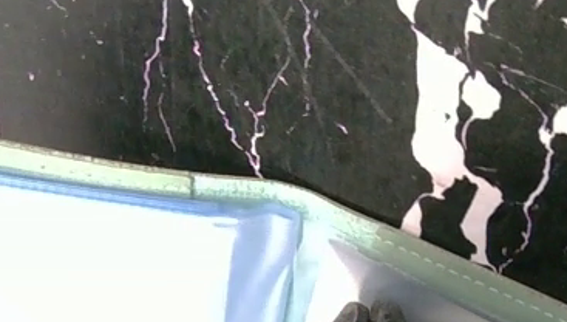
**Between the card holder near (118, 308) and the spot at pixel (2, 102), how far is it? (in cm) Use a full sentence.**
The straight-line distance between the spot at pixel (2, 102) and the card holder near (118, 308) is 7.3 centimeters.

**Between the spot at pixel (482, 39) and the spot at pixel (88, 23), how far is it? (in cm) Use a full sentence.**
The straight-line distance between the spot at pixel (88, 23) and the spot at pixel (482, 39) is 9.7 centimeters.

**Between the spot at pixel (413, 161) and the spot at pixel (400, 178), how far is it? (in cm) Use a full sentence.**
The straight-line distance between the spot at pixel (400, 178) and the spot at pixel (413, 161) is 0.5 centimeters.

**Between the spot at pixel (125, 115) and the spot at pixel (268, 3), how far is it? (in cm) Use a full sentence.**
The straight-line distance between the spot at pixel (268, 3) and the spot at pixel (125, 115) is 5.2 centimeters.

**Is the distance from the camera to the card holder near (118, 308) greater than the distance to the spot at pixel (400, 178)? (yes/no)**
yes

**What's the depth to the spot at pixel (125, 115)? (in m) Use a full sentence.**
Along the camera's viewing axis, the spot at pixel (125, 115) is 0.176 meters out.

